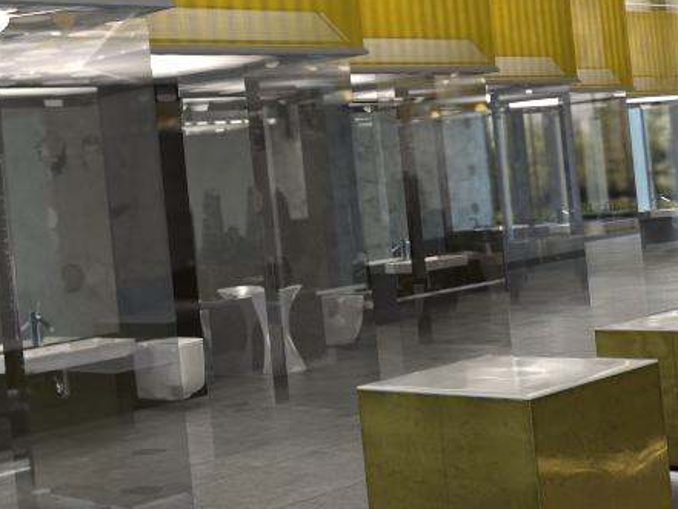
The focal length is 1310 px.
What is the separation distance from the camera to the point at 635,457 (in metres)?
8.94

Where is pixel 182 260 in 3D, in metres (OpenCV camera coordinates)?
(-1.98, 0.08, 16.35)

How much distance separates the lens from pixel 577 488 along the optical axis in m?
8.40

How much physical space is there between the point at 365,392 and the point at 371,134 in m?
14.6

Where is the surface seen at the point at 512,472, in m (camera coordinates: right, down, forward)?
(0.98, 1.28, 8.19)

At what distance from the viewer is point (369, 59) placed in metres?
16.9

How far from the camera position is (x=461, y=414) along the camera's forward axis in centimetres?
837

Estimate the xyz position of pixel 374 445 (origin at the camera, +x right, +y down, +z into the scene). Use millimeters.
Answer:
(190, 1237, 8834)

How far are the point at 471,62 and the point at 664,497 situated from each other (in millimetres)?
10351

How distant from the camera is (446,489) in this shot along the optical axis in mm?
8503

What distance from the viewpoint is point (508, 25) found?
22.3m

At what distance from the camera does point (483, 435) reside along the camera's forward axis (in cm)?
829

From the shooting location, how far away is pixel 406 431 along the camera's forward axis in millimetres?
8653

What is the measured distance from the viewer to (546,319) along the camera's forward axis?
2237 centimetres
